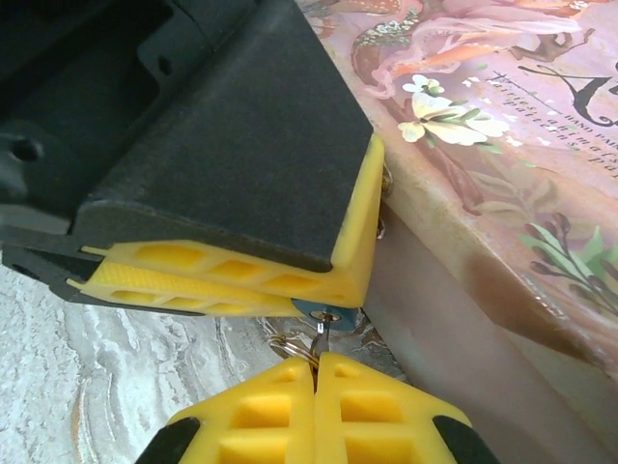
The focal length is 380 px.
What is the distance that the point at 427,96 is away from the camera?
11.3 centimetres

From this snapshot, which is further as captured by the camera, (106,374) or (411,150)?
(106,374)

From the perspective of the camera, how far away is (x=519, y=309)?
0.078 meters

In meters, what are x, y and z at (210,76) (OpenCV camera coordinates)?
(-0.016, -0.025, 0.061)

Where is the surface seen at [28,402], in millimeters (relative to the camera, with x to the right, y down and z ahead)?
(-102, 62, 135)

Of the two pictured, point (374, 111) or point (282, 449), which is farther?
point (374, 111)

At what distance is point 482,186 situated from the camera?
90 mm

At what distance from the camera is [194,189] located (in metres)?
0.053

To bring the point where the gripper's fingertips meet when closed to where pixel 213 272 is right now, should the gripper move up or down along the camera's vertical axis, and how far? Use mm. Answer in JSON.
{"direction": "up", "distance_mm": 28}

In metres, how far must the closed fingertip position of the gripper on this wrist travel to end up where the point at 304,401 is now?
0.024

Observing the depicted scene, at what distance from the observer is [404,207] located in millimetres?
99

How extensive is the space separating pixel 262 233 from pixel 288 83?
0.030 m

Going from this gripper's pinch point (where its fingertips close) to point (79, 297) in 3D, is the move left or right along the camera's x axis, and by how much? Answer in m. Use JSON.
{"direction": "left", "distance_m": 0.052}

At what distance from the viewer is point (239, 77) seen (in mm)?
63

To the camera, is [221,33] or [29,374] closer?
[221,33]

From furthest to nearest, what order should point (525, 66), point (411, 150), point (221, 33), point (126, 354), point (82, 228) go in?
1. point (126, 354)
2. point (525, 66)
3. point (411, 150)
4. point (221, 33)
5. point (82, 228)

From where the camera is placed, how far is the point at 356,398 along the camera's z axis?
2.82 inches

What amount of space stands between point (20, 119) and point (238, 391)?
0.189 feet

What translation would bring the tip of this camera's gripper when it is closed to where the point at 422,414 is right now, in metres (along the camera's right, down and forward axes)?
(0.018, -0.004, -0.029)

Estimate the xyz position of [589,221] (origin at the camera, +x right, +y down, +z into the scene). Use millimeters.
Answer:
(63, -2, 84)

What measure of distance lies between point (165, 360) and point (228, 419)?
9.3 centimetres

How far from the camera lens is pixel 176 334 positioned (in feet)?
0.503

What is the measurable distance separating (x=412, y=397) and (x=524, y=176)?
6.1cm

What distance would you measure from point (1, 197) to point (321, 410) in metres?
0.057

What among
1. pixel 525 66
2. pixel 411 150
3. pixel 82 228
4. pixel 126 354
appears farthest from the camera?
pixel 126 354

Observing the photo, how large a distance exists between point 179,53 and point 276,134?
0.069 feet

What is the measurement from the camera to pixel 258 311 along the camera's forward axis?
100 millimetres
